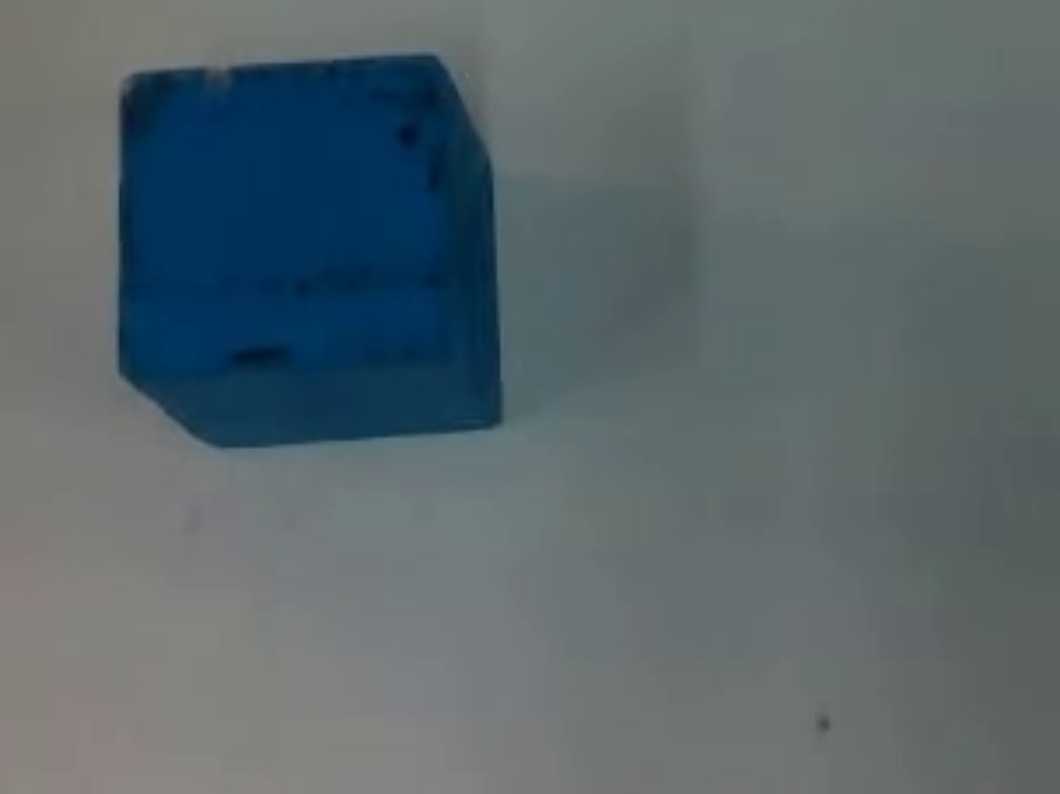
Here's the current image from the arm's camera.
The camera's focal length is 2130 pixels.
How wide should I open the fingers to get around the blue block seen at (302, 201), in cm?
6.1 centimeters
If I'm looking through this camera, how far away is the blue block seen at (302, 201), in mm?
The camera is 328 millimeters from the blue block seen at (302, 201).
